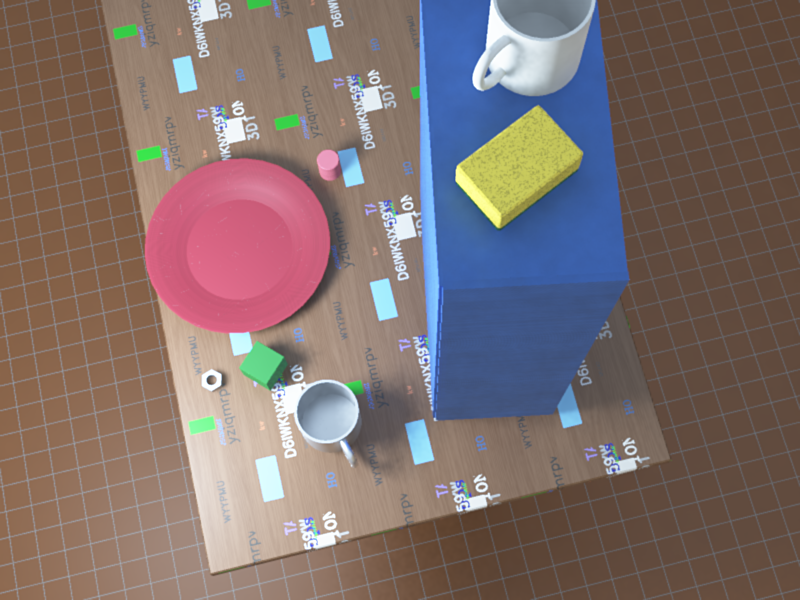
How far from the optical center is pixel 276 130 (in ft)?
5.633

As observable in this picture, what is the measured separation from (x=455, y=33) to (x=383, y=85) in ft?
2.214

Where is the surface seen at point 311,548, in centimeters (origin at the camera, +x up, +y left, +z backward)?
(-33.5, 11.9, -154.0)

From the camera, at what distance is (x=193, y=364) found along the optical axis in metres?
1.616

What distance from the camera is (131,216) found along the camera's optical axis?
2.326 m

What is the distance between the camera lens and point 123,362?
7.346 feet

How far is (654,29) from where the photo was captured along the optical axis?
242.6 cm

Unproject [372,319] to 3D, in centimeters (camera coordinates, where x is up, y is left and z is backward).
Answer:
(-2.8, 3.9, -163.0)

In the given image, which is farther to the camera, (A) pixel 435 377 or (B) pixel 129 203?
(B) pixel 129 203

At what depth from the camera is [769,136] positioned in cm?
235.0

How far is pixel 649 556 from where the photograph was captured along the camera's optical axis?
2114 millimetres

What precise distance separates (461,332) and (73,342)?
1319 millimetres

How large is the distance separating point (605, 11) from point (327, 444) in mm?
1342

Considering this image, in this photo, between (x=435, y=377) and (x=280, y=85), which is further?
(x=280, y=85)

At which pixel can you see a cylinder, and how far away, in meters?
(329, 165), 1.653 meters

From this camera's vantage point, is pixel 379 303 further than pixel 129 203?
No

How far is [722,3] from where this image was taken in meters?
2.440

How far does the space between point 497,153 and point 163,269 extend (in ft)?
2.550
